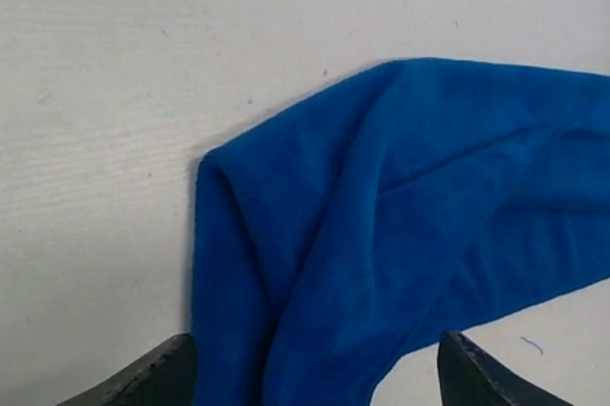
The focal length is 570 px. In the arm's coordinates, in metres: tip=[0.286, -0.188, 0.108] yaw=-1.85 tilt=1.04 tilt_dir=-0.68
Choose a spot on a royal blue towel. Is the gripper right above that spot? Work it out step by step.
Royal blue towel: at (433, 197)
Spot straight below the gripper: (195, 322)
Offset right in the image ≈ 0.124 m
Offset up in the image ≈ 0.062 m
Image right, in the arm's axes = (cos(yaw), sin(yaw)) = (cos(-1.85), sin(-1.85)) = (-0.276, -0.961)
Image up, in the arm's axes = (-sin(yaw), cos(yaw)) = (0.961, -0.276)
Move = offset right * image right + offset up * image up = 0.124 * (-0.276, -0.961) + 0.062 * (0.961, -0.276) = (0.025, -0.136) m
Goal = tip + move = (0.286, -0.188) + (0.025, -0.136) = (0.311, -0.324) m
Length of the move = sqrt(0.025^2 + (-0.136)^2) = 0.138 m
Lined up (within 0.02 m)? 0.138 >= 0.02, so no
